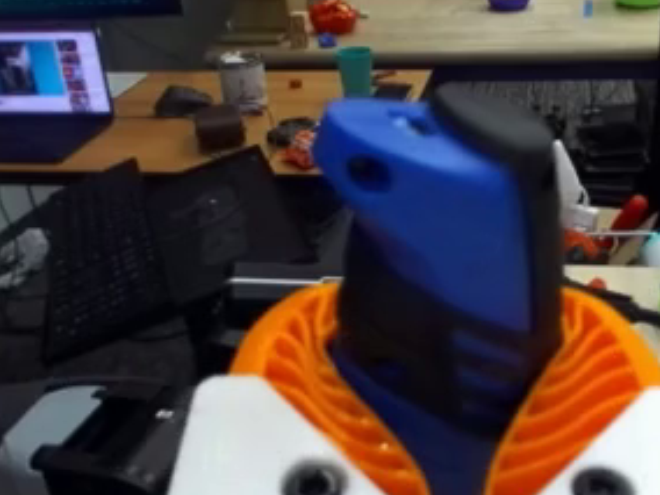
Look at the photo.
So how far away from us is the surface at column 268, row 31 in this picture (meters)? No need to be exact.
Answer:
2.4m
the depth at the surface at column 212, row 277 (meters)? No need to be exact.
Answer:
0.9m
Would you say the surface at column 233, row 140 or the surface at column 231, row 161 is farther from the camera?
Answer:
the surface at column 233, row 140
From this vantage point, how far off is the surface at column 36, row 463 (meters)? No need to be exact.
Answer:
0.4m
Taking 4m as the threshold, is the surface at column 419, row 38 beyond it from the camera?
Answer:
no
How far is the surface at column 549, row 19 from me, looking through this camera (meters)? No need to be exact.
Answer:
2.4m
